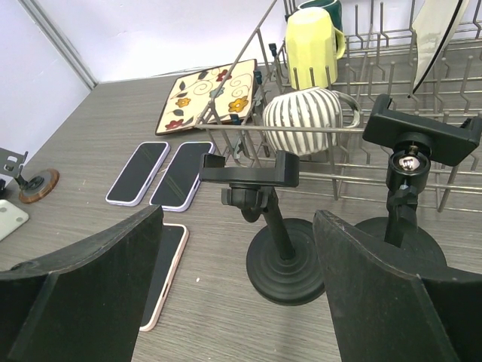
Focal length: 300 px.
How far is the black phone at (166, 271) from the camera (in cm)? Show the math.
Physical span: about 14.0 cm
Edges: (154, 326), (177, 225)
Span in the image = sqrt((177 - 154)^2 + (326 - 225)^2) = 104 px
Distance = focal length * physical span / span in the image = 300 * 14.0 / 104 = 40.4 cm
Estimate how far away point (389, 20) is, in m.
0.581
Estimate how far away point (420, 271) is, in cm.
7.1
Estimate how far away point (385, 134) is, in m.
0.228
